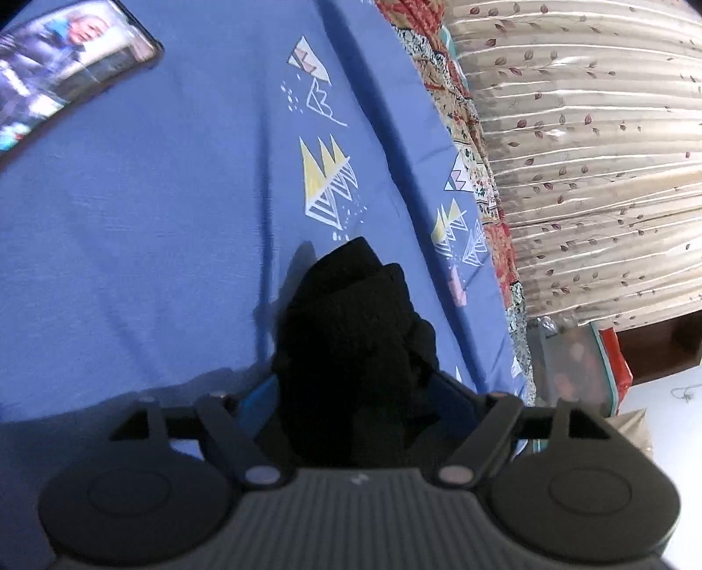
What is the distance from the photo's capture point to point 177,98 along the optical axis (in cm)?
13.8

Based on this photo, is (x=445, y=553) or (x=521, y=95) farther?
(x=521, y=95)

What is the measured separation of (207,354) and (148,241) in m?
0.058

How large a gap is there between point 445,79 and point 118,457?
828 mm

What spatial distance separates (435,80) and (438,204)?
0.917 ft

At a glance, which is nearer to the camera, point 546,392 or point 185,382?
point 185,382

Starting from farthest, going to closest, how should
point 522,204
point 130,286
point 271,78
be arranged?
point 522,204 → point 271,78 → point 130,286

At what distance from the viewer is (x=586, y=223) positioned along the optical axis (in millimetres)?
1202

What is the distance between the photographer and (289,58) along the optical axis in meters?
0.258

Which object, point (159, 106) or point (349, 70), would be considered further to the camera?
point (349, 70)

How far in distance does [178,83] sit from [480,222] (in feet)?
2.090

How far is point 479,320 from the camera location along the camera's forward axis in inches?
25.87

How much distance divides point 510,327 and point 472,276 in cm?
29.9

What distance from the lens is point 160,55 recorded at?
0.120 metres

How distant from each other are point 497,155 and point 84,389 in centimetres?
143.7

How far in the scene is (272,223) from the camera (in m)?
0.193

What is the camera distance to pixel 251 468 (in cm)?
6.2

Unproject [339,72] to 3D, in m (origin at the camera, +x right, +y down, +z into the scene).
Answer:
(-0.028, -0.331, 0.385)

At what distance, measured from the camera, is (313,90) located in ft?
0.953

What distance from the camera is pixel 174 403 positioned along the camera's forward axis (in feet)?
0.388

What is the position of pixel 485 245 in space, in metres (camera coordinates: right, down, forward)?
(0.275, -0.129, 0.675)

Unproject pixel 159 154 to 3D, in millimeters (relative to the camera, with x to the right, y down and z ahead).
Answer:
(-98, -74, 128)

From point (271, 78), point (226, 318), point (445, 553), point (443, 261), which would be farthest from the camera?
point (443, 261)
